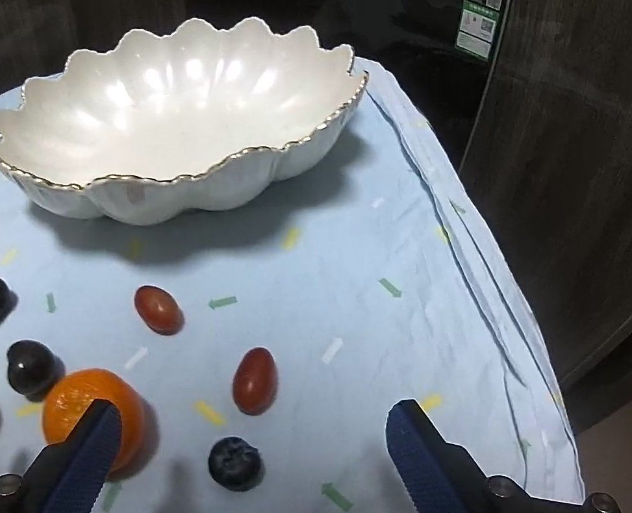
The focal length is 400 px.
Operator: Looking from the camera, how much further away is pixel [376, 19] than pixel [319, 73], in millimetres?
Robot: 145 millimeters.
Operator: Distance from pixel [544, 165] to pixel [524, 431], in millimetres?
Robot: 364 millimeters.
Operator: Who is nearer to the camera, pixel [544, 165] or pixel [310, 194]?
Robot: Pixel [310, 194].
Operator: Depth estimate for pixel [524, 431], please. Give it in millimetres.
Robot: 159 millimeters.
Operator: How far from the camera would you say pixel [362, 275] is, in millimetres?
Robot: 222 millimeters.
Operator: How far from the camera would you say pixel [290, 249] is, in millimetres?
Robot: 233 millimeters.
Operator: Between pixel [290, 249] and pixel [362, 275], what's the distance, in millimetres?
Robot: 44 millimeters.
